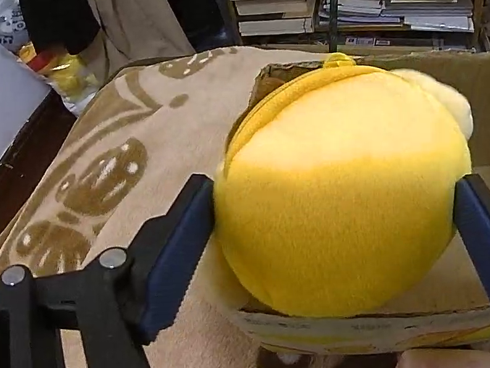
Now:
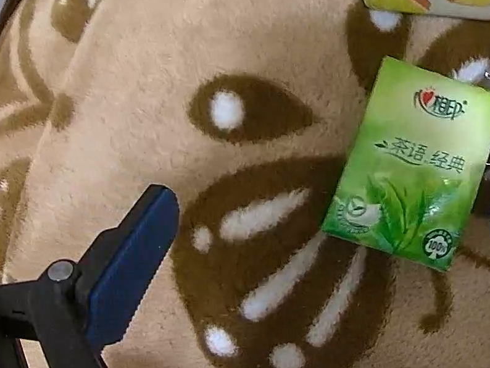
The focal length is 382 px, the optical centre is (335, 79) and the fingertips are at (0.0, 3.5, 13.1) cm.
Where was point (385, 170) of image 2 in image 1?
out of view
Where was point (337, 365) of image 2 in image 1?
out of view
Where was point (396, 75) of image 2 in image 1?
out of view
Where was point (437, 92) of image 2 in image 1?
out of view
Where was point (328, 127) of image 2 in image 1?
out of view
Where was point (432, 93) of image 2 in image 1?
out of view
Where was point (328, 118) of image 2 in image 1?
out of view
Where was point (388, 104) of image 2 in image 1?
out of view
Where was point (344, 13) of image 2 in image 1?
[255, 352]
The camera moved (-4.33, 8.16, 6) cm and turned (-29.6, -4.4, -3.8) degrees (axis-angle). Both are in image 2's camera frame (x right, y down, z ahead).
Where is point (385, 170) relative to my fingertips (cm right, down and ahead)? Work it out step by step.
Same point in image 1: out of view, so can't triangulate
Estimated depth: about 13.6 cm
Right of the camera = (x - centre x) * depth / focal length = (385 - 335) * 13.6 / 382 = 1.8 cm
Down from the camera = (y - centre y) * depth / focal length = (170 - 79) * 13.6 / 382 = 3.2 cm
Offset = (right, down, depth) - fingertips = (1.8, 3.2, 13.6) - (0.0, 3.5, 13.1) = (1.8, -0.3, 0.5) cm
Would the fingertips close on that exact spot? maybe
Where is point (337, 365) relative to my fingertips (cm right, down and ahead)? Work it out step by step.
Same point in image 1: out of view, so can't triangulate
Estimated depth: about 14.1 cm
Right of the camera: about 0.1 cm
Down from the camera: about 13.3 cm
Offset = (right, down, depth) - fingertips = (0.1, 13.3, 14.1) - (0.0, 3.5, 13.1) = (0.1, 9.8, 1.0) cm
Would the fingertips close on that exact spot? no
